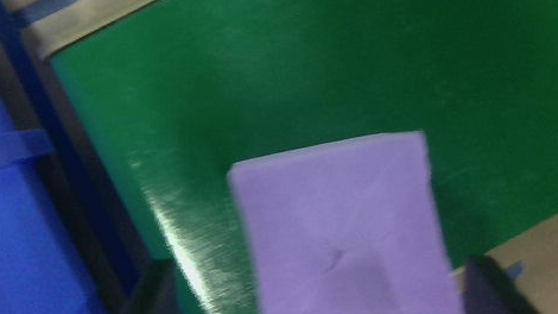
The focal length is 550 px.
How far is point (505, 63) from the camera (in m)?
0.221
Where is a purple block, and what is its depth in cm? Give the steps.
Location: (349, 253)
Edge pixels: (255, 270), (440, 230)
Apparent size = √((440 − 255)² + (270 − 230)²) = 189 px
Physical size ≈ 7.5 cm
Distance from the camera = focal length × physical size / apparent size = 550 × 7.5 / 189 = 21.8 cm
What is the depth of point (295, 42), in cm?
21.9
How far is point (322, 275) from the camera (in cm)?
21.5
